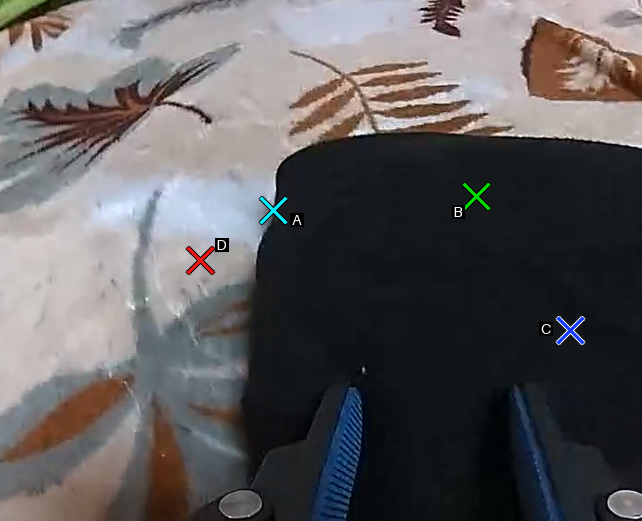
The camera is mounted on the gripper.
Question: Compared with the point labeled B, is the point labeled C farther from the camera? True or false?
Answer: False

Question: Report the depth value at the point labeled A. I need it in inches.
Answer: 6.3

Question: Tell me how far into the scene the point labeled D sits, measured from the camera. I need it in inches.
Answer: 5.9

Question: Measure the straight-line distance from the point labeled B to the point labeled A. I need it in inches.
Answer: 2.3

